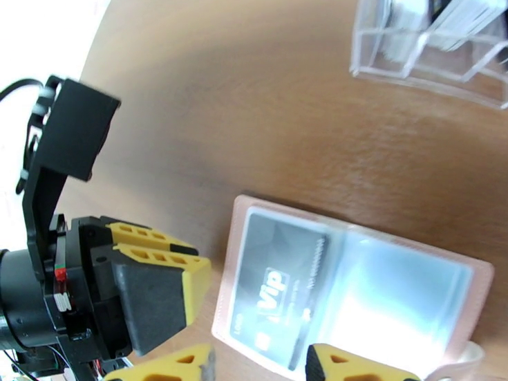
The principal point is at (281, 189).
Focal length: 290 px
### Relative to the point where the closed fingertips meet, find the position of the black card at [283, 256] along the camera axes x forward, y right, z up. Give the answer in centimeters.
[7.5, 0.4, 1.8]

